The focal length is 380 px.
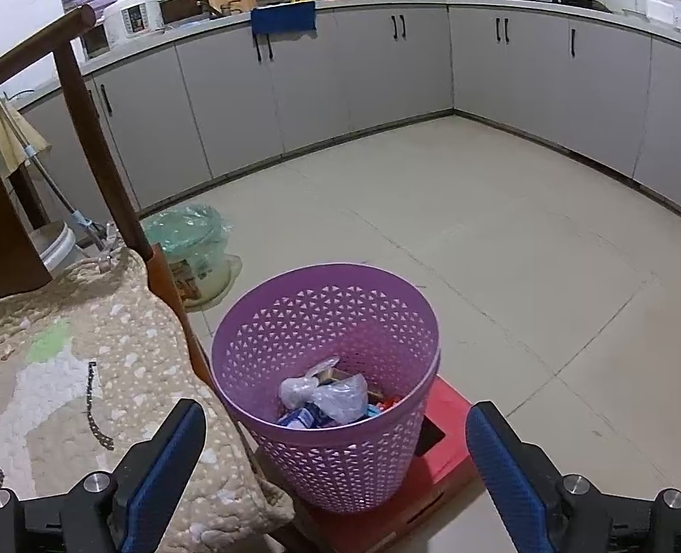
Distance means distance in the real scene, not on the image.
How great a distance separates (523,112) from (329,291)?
6.160ft

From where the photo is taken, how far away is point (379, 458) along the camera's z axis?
0.31 m

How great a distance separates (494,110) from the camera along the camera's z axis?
191.8 cm

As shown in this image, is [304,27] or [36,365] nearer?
[36,365]

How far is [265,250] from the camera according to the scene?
1.25 m

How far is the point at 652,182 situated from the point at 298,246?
1568mm

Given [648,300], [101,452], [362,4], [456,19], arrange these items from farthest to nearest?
[456,19], [362,4], [648,300], [101,452]

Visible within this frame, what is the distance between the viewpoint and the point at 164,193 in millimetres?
1591

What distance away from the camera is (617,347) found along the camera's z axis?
0.77 meters

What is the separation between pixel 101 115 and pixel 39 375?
4.477ft

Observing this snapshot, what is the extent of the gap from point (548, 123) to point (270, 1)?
1674 millimetres

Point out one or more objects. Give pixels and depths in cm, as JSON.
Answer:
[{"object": "red box", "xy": [442, 450], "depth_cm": 48.3}, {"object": "white bucket", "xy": [53, 251], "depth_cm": 82.0}]

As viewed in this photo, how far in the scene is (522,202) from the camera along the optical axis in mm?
1325

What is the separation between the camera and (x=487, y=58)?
175.6 cm

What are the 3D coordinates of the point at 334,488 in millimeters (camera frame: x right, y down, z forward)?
(-6, 215, 347)

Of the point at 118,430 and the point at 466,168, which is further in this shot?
the point at 466,168

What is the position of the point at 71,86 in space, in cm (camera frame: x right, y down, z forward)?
(-30.3, -22.3, 31.5)

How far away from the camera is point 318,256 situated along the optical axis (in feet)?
3.86
